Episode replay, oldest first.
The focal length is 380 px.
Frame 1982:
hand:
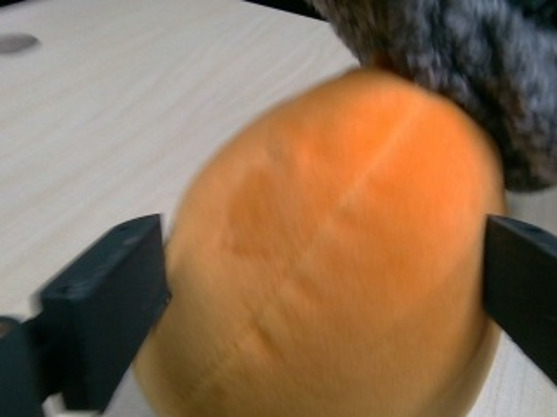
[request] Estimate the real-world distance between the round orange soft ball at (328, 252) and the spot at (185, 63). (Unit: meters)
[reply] Roughly 0.348 meters
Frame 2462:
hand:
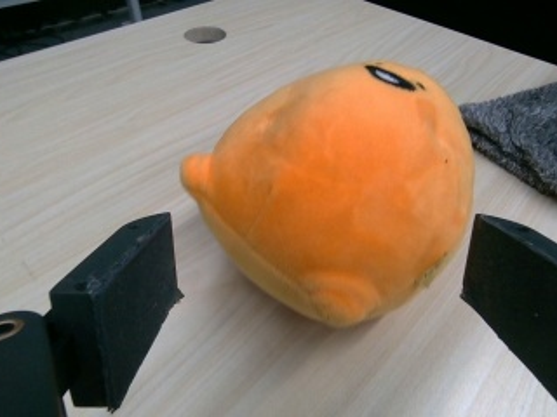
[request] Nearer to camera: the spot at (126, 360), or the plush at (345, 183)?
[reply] The spot at (126, 360)
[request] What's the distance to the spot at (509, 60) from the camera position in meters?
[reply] Roughly 0.431 meters
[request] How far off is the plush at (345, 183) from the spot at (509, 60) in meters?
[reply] Roughly 0.425 meters
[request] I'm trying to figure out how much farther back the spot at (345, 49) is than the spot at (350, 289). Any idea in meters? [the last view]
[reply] Roughly 0.299 meters
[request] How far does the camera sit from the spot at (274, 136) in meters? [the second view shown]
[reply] Roughly 0.134 meters
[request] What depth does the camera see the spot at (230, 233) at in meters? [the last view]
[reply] Roughly 0.145 meters
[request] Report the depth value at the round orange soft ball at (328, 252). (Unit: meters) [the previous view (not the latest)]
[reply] Roughly 0.094 meters
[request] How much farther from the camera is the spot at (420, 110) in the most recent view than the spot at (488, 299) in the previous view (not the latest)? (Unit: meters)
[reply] 0.045 meters
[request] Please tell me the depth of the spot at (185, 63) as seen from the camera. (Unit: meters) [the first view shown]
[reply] Roughly 0.384 meters
